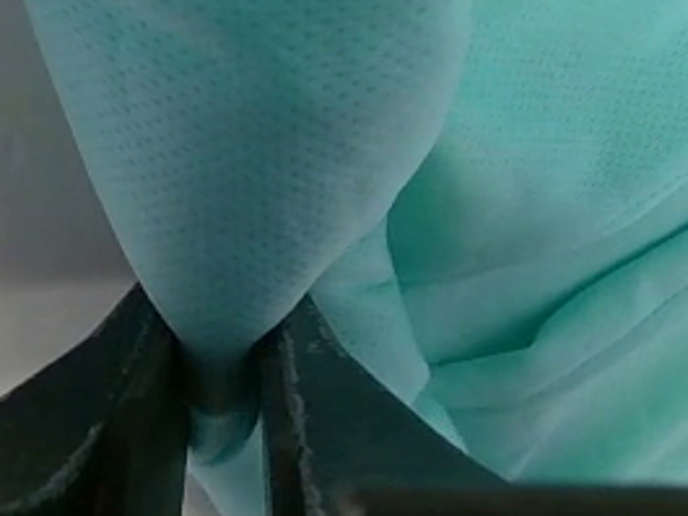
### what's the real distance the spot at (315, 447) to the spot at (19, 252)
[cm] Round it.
Looks like 7 centimeters.

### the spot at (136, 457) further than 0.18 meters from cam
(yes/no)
no

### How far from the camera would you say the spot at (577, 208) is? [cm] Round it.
About 17 centimeters.

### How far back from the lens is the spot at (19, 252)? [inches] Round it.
It's about 5 inches away.

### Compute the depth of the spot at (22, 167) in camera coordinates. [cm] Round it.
I'd estimate 12 centimeters.

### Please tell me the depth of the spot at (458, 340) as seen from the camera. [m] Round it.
It's about 0.19 meters away.

